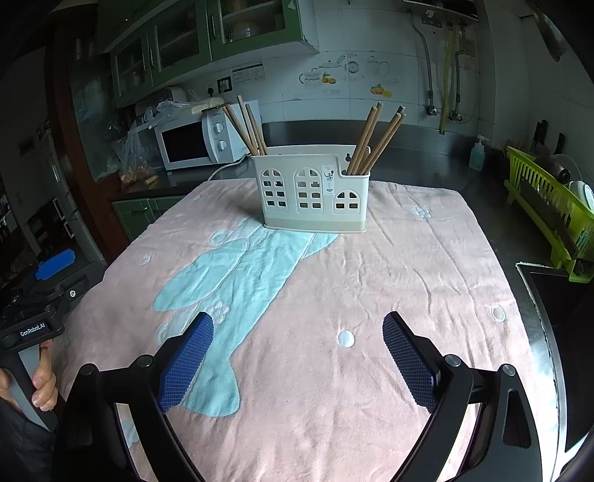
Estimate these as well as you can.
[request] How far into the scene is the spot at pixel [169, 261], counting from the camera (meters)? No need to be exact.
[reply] 0.39 m
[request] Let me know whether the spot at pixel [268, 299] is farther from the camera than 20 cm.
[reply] yes
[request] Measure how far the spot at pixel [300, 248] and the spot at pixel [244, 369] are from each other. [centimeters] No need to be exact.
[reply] 21 cm
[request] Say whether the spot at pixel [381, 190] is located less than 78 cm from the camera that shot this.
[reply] yes
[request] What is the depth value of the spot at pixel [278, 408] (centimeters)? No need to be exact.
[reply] 19 cm
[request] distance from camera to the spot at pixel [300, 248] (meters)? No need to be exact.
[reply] 0.38 m
